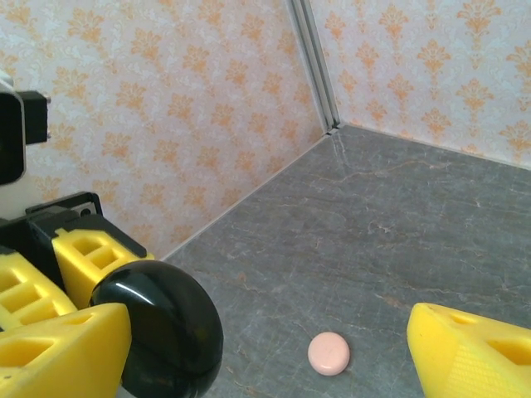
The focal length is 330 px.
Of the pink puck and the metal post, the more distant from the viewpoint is the metal post.
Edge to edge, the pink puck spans 49 mm.
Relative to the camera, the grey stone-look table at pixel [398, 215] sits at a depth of 520 mm.
